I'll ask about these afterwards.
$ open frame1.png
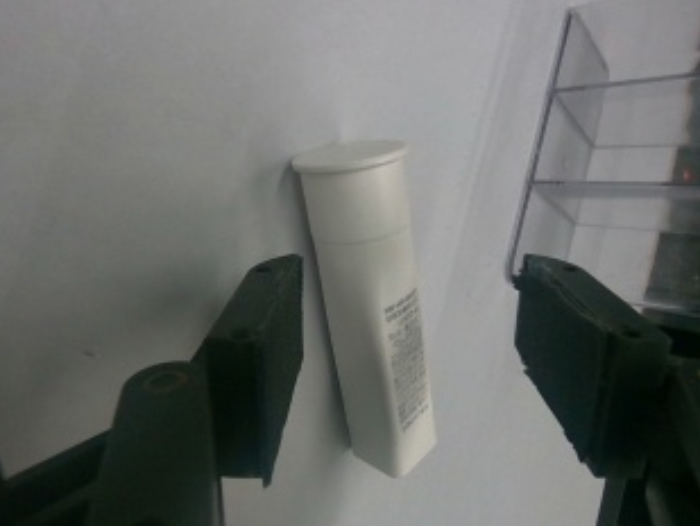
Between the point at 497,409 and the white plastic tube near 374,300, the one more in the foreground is the white plastic tube near 374,300.
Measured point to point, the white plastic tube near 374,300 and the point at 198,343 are 4.1 cm apart.
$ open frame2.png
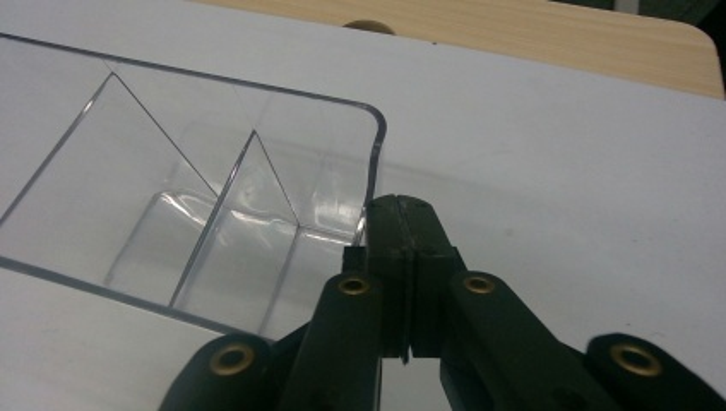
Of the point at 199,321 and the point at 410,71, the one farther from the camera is the point at 410,71.
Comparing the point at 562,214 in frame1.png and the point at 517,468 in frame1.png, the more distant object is the point at 517,468 in frame1.png.
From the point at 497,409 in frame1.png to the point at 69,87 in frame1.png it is 19.5 cm.
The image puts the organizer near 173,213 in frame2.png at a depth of 19.9 cm.
